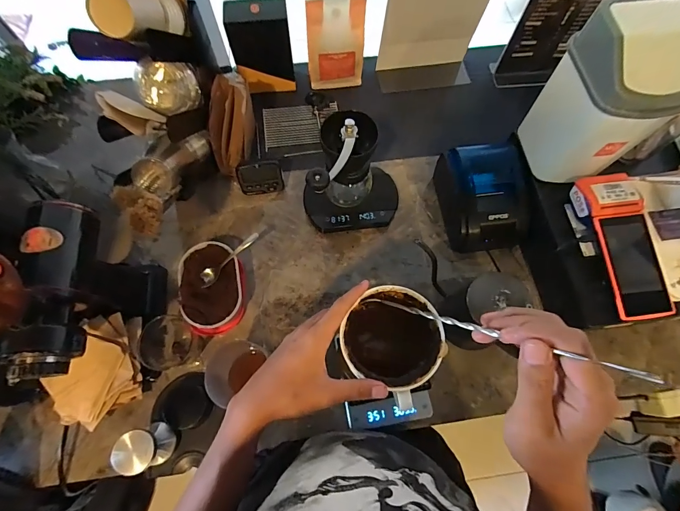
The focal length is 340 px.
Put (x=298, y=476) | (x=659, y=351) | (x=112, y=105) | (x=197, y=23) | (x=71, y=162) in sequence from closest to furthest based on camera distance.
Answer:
(x=298, y=476) < (x=112, y=105) < (x=659, y=351) < (x=197, y=23) < (x=71, y=162)

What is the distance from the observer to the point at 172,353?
57.0 centimetres

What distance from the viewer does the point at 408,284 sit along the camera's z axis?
0.626 meters

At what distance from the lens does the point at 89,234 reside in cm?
47.0

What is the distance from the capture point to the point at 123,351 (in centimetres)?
52.0

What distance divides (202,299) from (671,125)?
80.0 cm

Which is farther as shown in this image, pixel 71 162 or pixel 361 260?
pixel 71 162

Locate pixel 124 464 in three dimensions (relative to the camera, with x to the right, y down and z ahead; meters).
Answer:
(-0.282, 0.273, 0.449)

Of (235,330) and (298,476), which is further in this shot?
(235,330)

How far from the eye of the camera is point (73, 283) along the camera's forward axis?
1.422 feet

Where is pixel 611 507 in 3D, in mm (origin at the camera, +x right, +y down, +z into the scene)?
(791, 731, 1000)

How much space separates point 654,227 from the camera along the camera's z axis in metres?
0.517

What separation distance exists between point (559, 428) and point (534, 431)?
0.053ft

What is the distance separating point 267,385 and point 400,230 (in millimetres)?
411

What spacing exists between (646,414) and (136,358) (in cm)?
84.0

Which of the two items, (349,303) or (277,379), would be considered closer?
(277,379)

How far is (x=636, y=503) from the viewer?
0.926 m

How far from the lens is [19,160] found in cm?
59.2

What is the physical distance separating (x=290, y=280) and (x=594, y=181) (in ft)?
1.677

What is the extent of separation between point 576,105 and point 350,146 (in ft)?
1.088

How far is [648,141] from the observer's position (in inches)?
21.89

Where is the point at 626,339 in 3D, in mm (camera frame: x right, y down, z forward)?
(485, 141, 581)

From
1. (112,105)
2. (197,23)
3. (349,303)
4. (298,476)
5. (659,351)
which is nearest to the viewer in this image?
(298,476)
